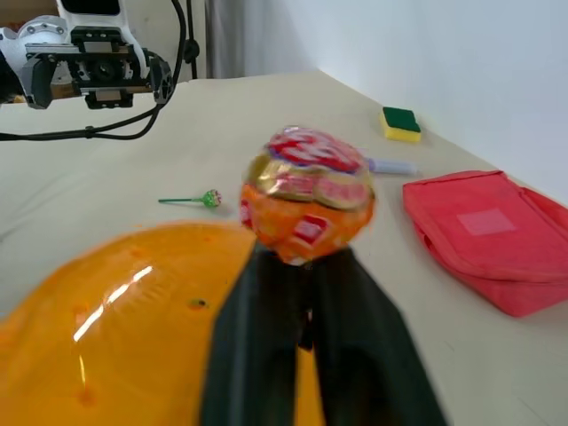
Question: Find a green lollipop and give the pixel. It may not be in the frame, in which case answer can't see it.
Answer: (209, 199)

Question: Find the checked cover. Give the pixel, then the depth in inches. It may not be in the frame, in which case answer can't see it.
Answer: can't see it

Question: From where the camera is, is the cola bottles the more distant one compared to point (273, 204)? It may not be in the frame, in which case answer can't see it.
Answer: can't see it

